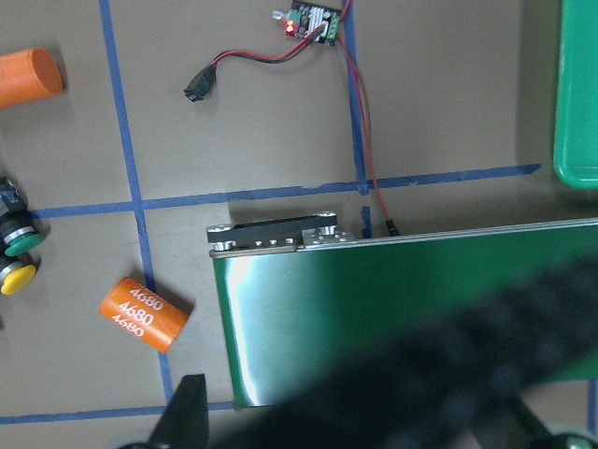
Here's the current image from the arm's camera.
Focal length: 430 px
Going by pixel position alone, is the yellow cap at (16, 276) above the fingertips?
yes
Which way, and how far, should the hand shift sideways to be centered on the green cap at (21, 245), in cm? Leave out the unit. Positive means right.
-30.2
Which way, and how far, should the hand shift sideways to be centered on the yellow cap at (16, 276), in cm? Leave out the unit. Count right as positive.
-31.0
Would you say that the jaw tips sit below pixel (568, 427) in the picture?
no
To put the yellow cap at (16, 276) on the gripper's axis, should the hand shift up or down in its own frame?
down
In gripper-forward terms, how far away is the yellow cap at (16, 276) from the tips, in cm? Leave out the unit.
28.8
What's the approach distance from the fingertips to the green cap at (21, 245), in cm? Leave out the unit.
28.7
